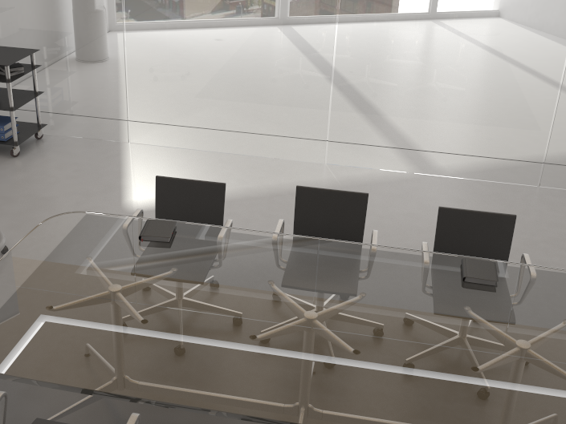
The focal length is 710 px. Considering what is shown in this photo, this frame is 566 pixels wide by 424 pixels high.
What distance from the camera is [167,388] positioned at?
105 inches

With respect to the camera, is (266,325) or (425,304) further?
(425,304)

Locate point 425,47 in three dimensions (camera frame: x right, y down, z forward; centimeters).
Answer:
(119, -137, 590)

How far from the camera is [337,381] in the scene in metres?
2.76

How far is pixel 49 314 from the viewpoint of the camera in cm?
304

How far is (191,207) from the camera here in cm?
419

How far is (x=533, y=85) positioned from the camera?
5.90m

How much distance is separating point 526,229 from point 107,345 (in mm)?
3736

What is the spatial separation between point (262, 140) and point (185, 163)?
74 centimetres

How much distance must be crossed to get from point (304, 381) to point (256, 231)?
3.95 ft

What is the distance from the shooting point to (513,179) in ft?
20.6

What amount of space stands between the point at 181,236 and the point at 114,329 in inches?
32.7

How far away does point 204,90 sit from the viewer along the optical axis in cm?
638

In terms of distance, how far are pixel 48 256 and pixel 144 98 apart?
3.30 meters

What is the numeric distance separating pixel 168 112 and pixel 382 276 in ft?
12.0

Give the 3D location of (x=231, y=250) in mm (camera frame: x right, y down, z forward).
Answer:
(-260, 194, 3598)

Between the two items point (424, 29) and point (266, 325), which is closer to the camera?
point (266, 325)

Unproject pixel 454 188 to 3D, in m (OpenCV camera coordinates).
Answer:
(1.47, -0.20, 6.16)

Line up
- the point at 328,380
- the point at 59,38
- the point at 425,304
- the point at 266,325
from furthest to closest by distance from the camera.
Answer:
the point at 59,38, the point at 425,304, the point at 266,325, the point at 328,380

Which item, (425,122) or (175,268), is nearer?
(175,268)

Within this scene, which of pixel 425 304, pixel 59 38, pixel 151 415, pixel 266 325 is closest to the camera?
pixel 266 325

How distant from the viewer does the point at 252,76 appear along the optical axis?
6.25 metres

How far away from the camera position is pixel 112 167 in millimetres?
6213
